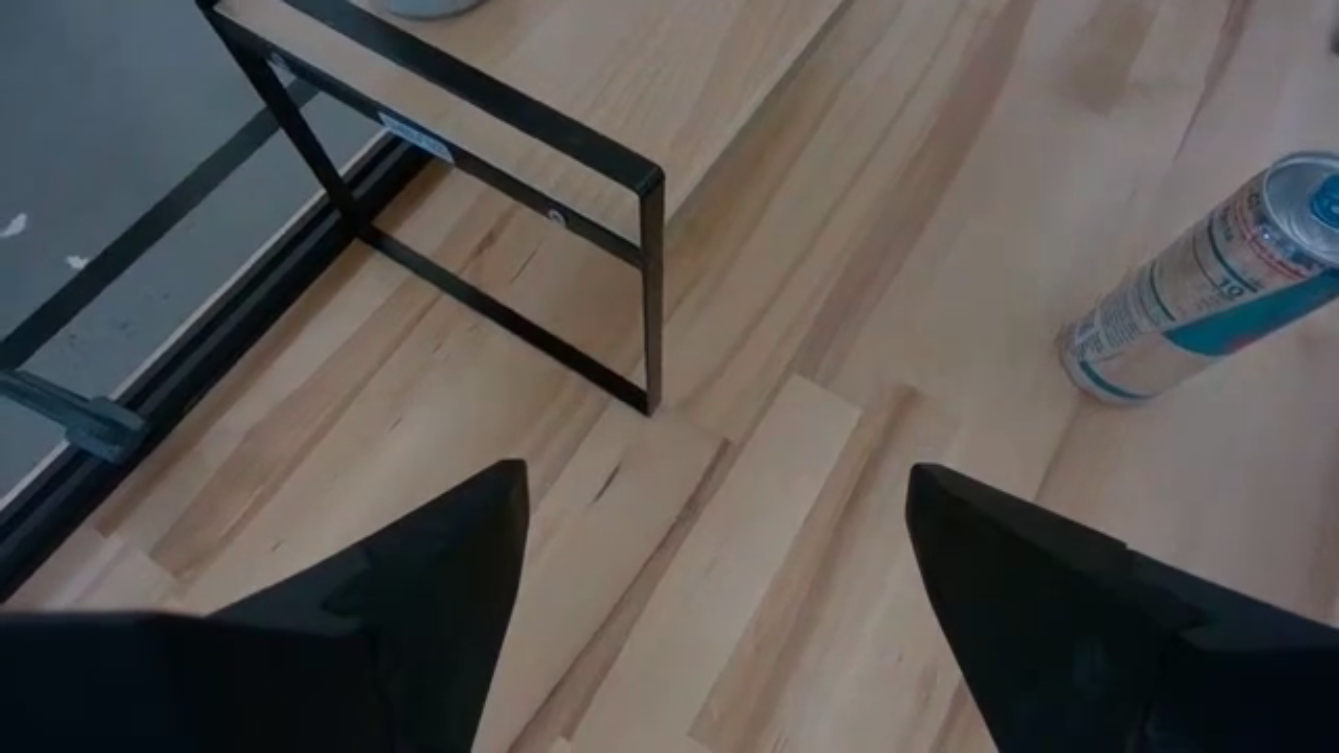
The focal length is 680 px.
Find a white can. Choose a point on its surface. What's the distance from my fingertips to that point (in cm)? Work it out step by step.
Where the fingertips would meet: at (736, 501), depth ≈ 11.0 cm
White can: at (1243, 275), depth ≈ 25.4 cm
Ahead = object depth − fingertip depth = 25.4 − 11.0 = 14.4 cm
Right of the fingertips ≈ 20.6 cm
Down from the fingertips ≈ -6.0 cm
Straight-line distance = √(ahead² + right² + down²) = √(14.4² + 20.6² + (-6.0)²) = 25.8 cm
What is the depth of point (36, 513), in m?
0.308
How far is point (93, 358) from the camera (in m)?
1.257
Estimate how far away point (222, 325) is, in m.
0.349
